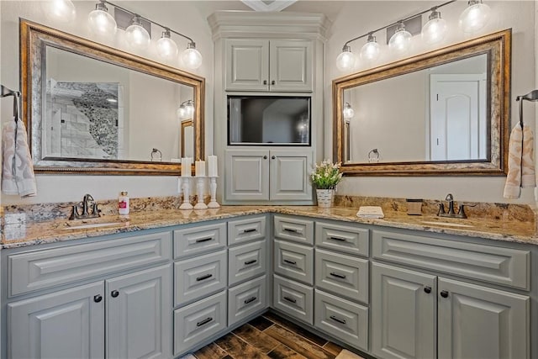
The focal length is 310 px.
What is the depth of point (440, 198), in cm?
183.7
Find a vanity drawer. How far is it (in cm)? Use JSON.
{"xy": [84, 261], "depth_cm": 132.3}
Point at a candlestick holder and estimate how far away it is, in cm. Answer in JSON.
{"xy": [200, 192], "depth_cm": 211.8}
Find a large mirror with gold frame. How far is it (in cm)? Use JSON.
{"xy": [104, 108], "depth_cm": 182.8}
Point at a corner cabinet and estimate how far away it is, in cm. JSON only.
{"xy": [268, 65], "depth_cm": 227.6}
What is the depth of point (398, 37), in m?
1.962
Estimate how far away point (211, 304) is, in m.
1.756
